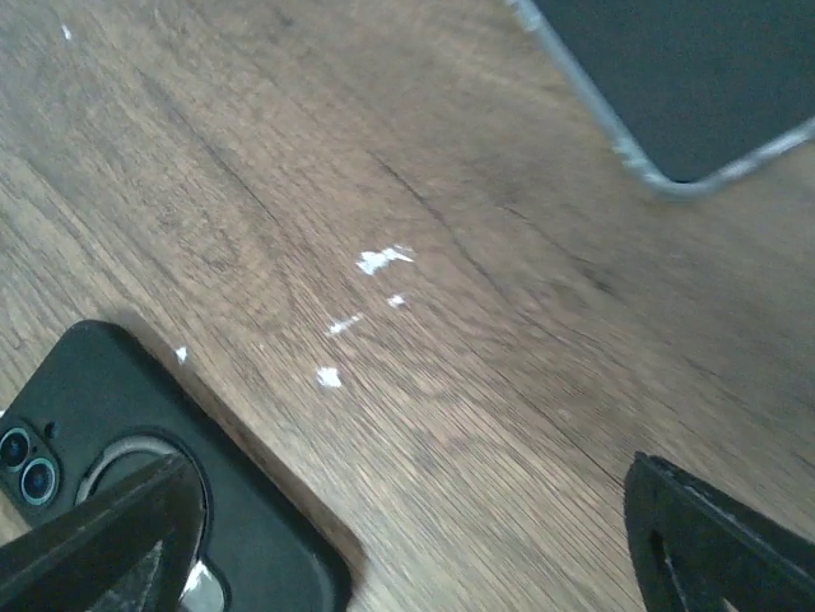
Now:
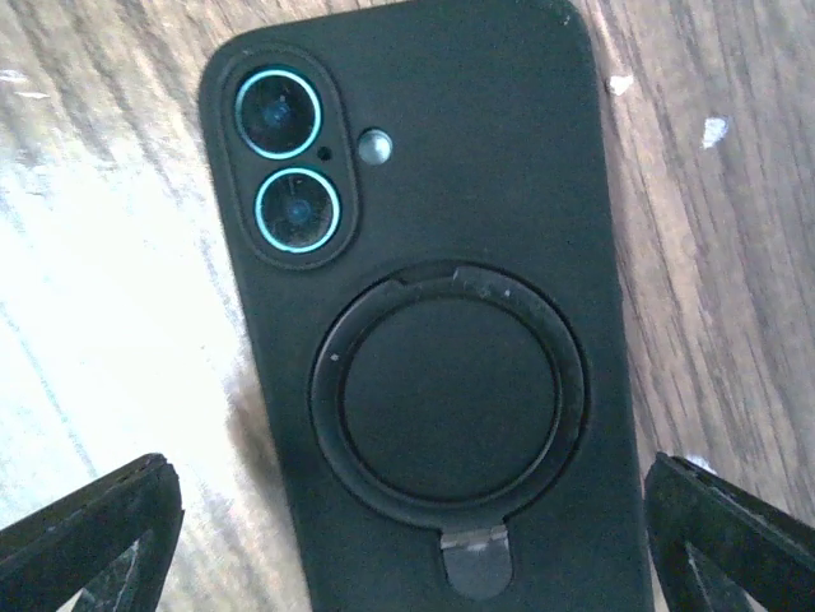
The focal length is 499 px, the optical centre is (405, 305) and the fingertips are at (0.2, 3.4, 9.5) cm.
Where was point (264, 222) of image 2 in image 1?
[27, 494]
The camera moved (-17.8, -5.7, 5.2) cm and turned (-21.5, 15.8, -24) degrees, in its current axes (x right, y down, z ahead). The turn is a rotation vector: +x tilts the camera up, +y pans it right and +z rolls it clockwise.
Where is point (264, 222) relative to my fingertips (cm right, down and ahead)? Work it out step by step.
Match in image 1: (27, 494)
Lens distortion: small
Corrected for the turn = (27, 494) rotated by (21.5, -15.8, 24) degrees = (-267, 76)
Shift in x = -267 - 264 = -531 px
Pixels from centre = -267 - 405 = -672 px
Depth = (focal length · move right - pixels from centre · move ahead) / shift = (499 · (-17.8) - (-672) · 5.2) / (-531) = (-8882.2 - (-3494.4)) / (-531) = -5387.8 / (-531) = 10.1 cm
Right of the camera = (x - centre x) · depth / focal length = (264 - 405) · 10.1 / 499 = -2.9 cm
Down from the camera = (y - centre y) · depth / focal length = (222 - 305) · 10.1 / 499 = -1.7 cm
From the fingertips = (right, down, depth) - fingertips = (-2.9, -1.7, 10.1) - (0.2, 3.4, 9.5) = (-3.1, -5.1, 0.6) cm
If I closed now, would that point be between the fingertips? no
